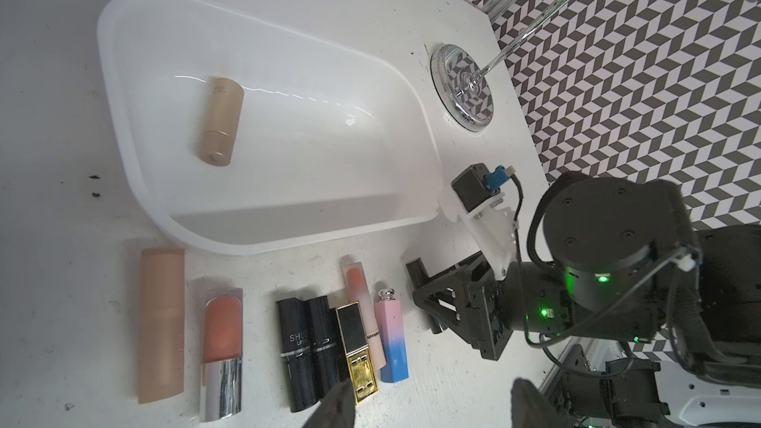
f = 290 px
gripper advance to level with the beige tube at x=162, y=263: 3.7in
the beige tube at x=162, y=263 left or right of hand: Left
